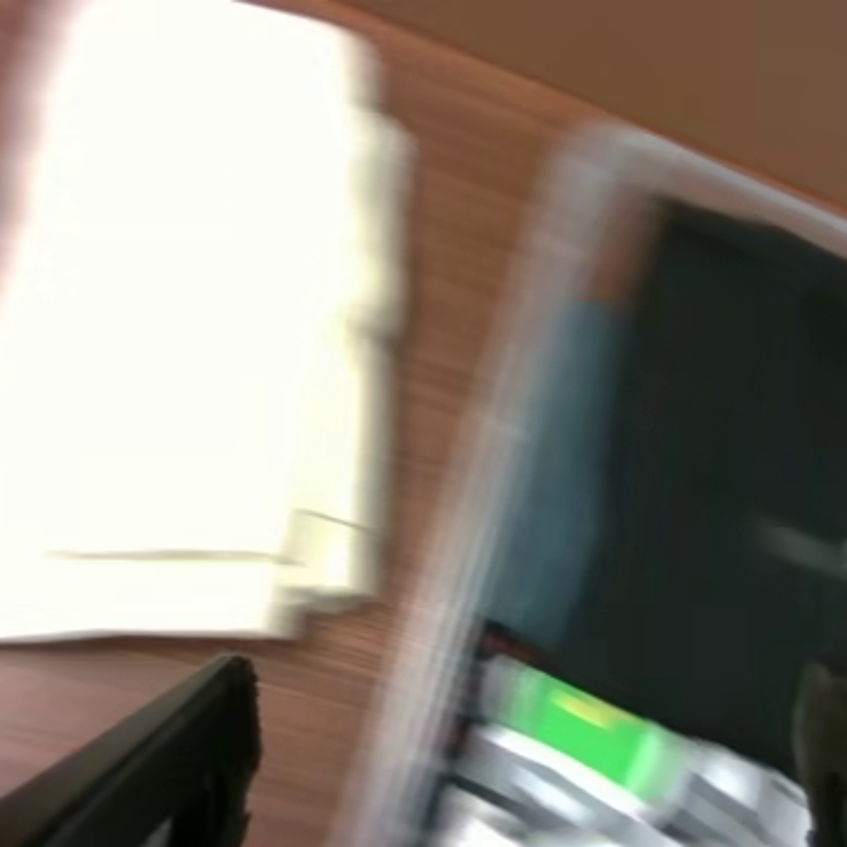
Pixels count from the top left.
Estimate the left/right move needed to align the gripper with the white garment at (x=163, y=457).
Left by 15.7 cm.
Give the along-axis distance from the fingertip plane to the white garment.
21.5 cm.
